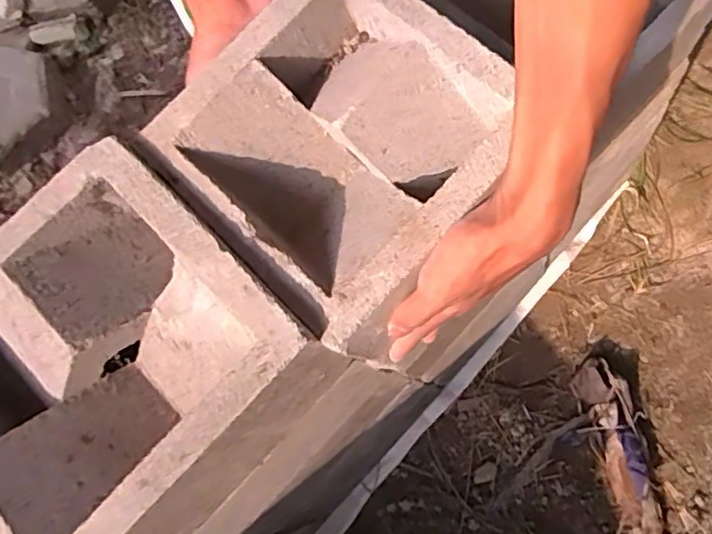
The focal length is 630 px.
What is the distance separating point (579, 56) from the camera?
26.9 cm

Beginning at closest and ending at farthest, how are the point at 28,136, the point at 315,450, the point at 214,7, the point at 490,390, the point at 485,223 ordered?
the point at 485,223 < the point at 214,7 < the point at 315,450 < the point at 490,390 < the point at 28,136

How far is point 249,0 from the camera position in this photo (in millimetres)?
431

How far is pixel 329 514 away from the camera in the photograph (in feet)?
2.538

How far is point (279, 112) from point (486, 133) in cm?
14.3

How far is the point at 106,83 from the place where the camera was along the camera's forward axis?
1088 mm

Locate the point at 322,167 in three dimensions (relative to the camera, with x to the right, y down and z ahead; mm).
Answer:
(-21, -72, 454)

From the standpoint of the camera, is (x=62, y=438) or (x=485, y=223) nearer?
(x=485, y=223)

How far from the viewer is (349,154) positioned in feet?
1.495

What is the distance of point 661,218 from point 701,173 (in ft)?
0.296

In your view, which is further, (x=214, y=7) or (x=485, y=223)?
(x=214, y=7)

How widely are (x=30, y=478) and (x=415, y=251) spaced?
0.813 ft

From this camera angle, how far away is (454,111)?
0.414 m

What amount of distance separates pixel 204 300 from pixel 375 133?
145mm

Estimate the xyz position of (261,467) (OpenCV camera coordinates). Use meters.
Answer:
(-0.061, 0.135, 0.456)

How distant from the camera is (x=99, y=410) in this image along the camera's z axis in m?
0.426

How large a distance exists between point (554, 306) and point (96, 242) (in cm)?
58.2

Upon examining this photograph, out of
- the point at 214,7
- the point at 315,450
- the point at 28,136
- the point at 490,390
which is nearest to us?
the point at 214,7

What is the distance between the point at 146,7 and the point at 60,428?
0.873 m

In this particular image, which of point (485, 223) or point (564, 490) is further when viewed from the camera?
point (564, 490)

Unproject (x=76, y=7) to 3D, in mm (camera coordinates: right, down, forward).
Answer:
(-452, -431, 1093)

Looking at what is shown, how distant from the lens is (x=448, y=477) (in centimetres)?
79.5

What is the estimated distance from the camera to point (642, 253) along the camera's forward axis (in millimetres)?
813
